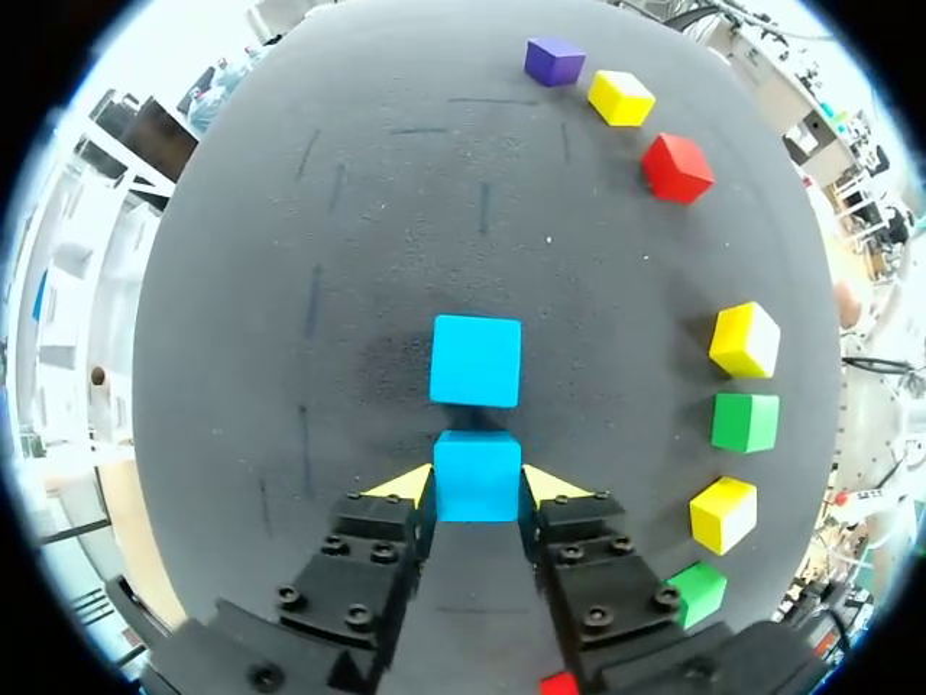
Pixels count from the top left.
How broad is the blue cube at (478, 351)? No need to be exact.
30 millimeters.
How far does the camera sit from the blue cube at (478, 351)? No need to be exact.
103 millimeters.
